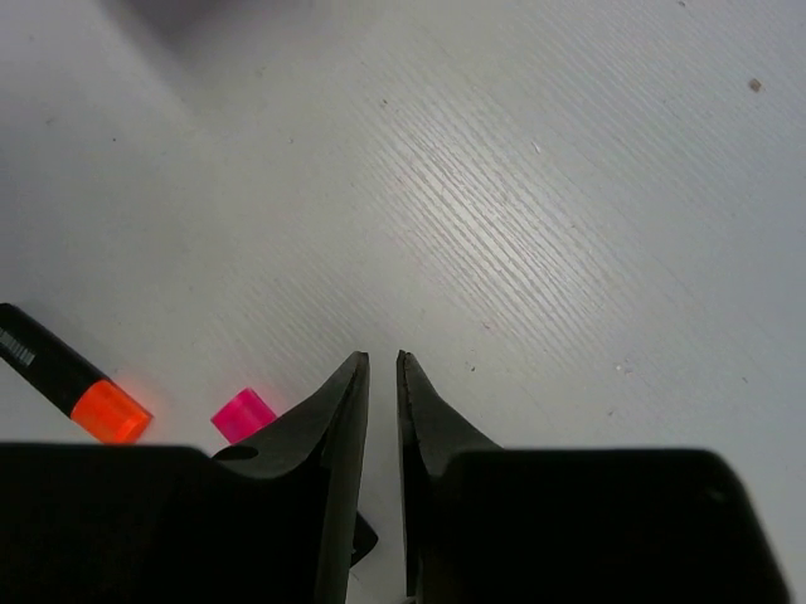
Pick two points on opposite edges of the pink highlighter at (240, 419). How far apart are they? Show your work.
True size ≈ 2.5 cm
Opposite edges: (224, 434), (262, 401)
Size in the image = √((262 - 224)² + (434 - 401)²) = 50 px
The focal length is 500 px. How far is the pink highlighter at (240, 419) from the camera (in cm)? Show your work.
Depth = focal length · true size / size in the image = 500 · 2.5 / 50 = 25.0 cm
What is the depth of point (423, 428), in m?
0.088
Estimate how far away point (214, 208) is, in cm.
26.7
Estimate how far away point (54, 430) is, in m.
0.274
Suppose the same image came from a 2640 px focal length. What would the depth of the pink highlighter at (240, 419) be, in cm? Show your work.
Depth = focal length · true size / size in the image = 2640 · 2.5 / 50 = 132.0 cm
